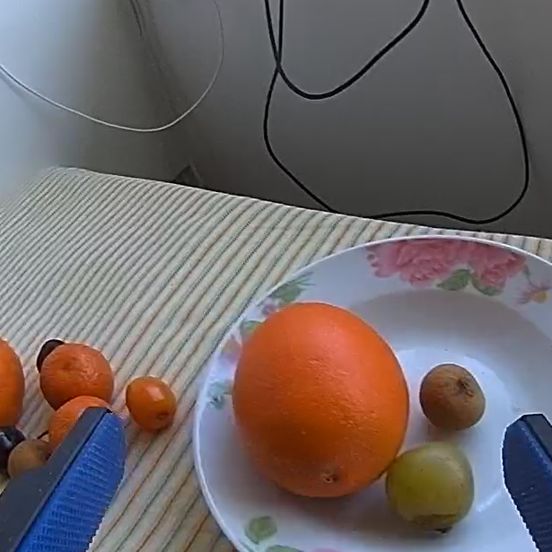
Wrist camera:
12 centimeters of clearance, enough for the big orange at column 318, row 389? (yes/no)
yes
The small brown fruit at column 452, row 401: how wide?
2.5 centimeters
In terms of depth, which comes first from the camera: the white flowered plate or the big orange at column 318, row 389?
the big orange
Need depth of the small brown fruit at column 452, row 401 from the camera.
20.6 centimeters
